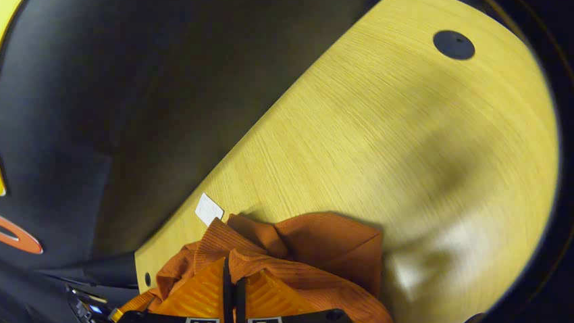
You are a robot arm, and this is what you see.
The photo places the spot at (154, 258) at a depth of 46.2 centimetres.
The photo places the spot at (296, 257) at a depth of 21.9 centimetres.
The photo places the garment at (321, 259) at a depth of 20.1 centimetres.
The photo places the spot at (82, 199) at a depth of 21.9 centimetres.
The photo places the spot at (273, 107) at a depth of 32.0 centimetres.
